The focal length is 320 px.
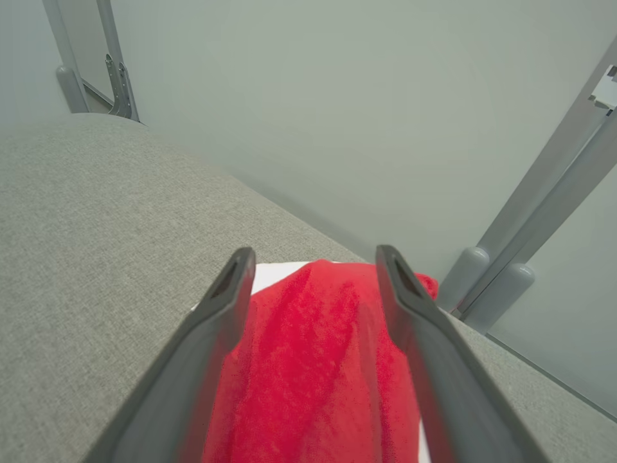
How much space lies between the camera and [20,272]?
209 mm

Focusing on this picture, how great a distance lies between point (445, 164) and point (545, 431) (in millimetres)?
325

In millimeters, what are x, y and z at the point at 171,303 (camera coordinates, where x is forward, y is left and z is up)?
(214, 94, -49)

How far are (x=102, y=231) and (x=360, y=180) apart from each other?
387 mm

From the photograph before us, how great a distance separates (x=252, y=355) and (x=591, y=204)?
1.385ft

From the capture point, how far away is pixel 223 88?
1.988 feet

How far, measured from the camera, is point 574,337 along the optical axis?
458 mm

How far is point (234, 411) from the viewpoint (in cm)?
17.1

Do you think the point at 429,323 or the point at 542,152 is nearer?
the point at 429,323

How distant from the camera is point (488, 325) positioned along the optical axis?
52.6cm

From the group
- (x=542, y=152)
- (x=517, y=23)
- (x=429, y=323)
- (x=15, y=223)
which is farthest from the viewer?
(x=542, y=152)

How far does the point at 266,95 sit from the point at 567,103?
430 mm

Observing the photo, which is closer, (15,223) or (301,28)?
(15,223)

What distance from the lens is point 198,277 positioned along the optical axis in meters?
0.235

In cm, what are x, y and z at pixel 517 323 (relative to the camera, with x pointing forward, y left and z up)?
(50.4, -33.3, -14.6)

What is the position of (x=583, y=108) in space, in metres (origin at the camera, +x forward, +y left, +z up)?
(0.328, -0.291, 0.130)

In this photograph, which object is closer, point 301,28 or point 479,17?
point 479,17

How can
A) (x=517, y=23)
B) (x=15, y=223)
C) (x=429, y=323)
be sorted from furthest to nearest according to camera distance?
1. (x=517, y=23)
2. (x=15, y=223)
3. (x=429, y=323)

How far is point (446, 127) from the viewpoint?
0.414m

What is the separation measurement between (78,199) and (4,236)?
0.204 ft

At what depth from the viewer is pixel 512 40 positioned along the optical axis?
0.332 meters

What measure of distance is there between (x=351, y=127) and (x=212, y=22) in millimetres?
319

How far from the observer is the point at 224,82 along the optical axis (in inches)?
23.51
